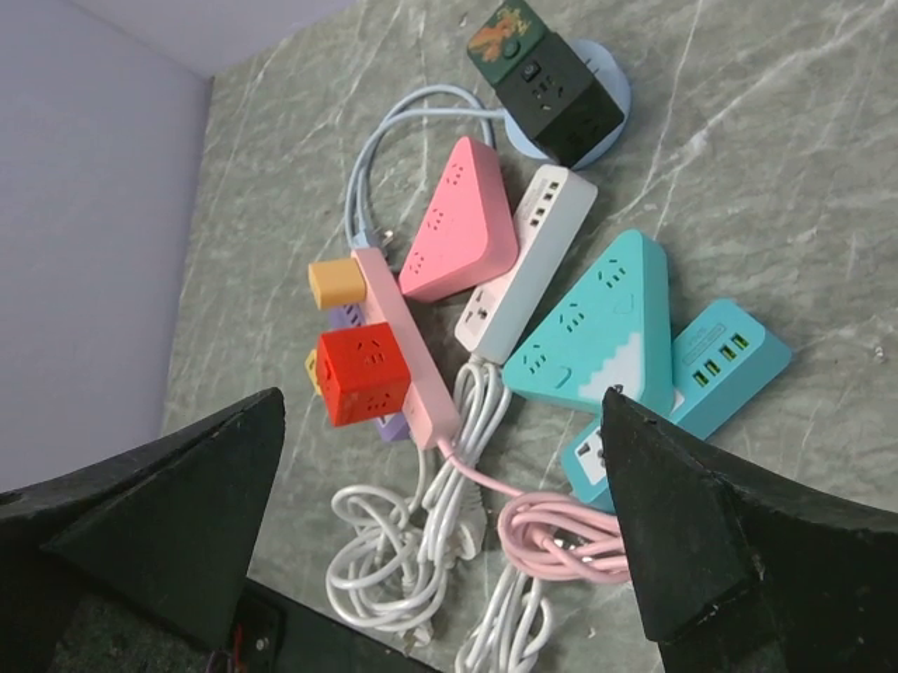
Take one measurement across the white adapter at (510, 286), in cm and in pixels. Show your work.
Actual size ≈ 15.3 cm
Edges: (474, 353), (572, 173)
Size in pixels = √((572 - 474)² + (353 - 173)²) = 205 px
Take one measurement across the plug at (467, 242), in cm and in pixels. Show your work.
Actual size ≈ 11.5 cm
Edges: (445, 295), (499, 168)
Size in pixels = √((499 - 445)² + (295 - 168)²) = 138 px
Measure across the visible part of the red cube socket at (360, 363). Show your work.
Actual size ≈ 7.5 cm
Edges: (352, 328), (374, 417)
Size in pixels = √((374 - 352)² + (417 - 328)²) = 92 px
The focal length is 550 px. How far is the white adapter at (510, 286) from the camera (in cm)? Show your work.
Distance = focal length · actual size / size in pixels = 550 · 15.3 / 205 = 41.0 cm
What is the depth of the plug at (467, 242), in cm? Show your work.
Distance = focal length · actual size / size in pixels = 550 · 11.5 / 138 = 45.8 cm
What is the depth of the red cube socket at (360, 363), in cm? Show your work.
Distance = focal length · actual size / size in pixels = 550 · 7.5 / 92 = 44.8 cm
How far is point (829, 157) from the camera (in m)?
0.348
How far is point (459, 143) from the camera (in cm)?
47.8
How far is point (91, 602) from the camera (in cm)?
7.4
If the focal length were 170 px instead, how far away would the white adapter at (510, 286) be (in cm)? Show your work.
Distance = focal length · actual size / size in pixels = 170 · 15.3 / 205 = 12.7 cm
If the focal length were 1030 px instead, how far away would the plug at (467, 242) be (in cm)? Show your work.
Distance = focal length · actual size / size in pixels = 1030 · 11.5 / 138 = 85.8 cm
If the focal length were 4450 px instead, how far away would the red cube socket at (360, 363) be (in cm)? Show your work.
Distance = focal length · actual size / size in pixels = 4450 · 7.5 / 92 = 362.8 cm
